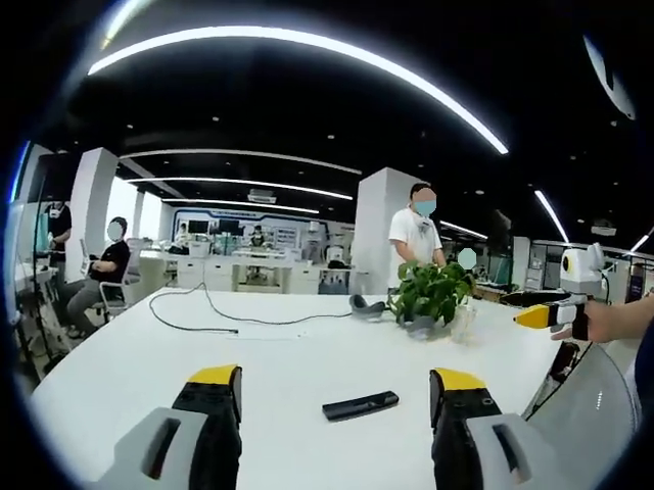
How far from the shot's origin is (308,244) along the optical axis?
3.493m

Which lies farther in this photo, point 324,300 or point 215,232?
point 215,232

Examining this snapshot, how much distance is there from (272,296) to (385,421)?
0.918m

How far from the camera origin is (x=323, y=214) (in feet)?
17.975

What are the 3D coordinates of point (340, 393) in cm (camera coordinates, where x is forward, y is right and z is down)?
(38.0, 0.5, 25.9)

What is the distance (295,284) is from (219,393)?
9.112 ft

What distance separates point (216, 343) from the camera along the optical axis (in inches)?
19.53

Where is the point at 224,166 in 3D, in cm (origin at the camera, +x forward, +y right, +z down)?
(344.4, -220.5, -189.2)

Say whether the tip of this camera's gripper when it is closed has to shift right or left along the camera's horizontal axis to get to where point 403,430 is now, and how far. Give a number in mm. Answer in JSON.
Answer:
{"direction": "right", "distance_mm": 112}

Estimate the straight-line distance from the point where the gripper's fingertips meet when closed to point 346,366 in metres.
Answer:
0.421

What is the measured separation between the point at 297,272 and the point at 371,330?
2.140 meters

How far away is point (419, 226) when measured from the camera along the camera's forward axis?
172.3 cm

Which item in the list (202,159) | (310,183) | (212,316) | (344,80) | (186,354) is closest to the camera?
(186,354)

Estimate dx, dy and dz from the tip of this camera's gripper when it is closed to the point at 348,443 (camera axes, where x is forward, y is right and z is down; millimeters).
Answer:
(120, 19, 221)

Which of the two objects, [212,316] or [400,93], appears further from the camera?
[400,93]

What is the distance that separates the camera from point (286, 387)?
37.8 cm

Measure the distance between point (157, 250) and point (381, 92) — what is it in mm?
4072

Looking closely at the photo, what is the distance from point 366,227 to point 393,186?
83.6 cm

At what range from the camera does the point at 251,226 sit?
16.046 ft

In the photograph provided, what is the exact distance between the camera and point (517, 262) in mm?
4549

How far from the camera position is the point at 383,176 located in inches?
125.66

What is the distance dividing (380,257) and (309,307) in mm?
2227

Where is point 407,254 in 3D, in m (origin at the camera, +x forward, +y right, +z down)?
(1.680, 0.554, -0.080)

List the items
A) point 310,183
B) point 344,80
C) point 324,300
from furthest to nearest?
point 310,183 → point 344,80 → point 324,300

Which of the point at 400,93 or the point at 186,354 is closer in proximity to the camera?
the point at 186,354

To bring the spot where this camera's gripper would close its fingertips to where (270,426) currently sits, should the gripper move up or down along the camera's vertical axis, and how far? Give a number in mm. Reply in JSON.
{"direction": "down", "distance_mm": 207}

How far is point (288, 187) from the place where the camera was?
4.582 m
